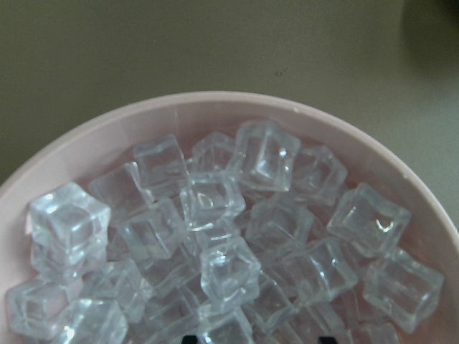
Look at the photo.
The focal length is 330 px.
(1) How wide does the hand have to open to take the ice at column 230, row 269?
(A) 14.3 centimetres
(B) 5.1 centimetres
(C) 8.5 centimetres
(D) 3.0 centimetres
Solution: (D) 3.0 centimetres
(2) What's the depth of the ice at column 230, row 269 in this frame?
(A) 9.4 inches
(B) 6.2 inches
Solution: (B) 6.2 inches
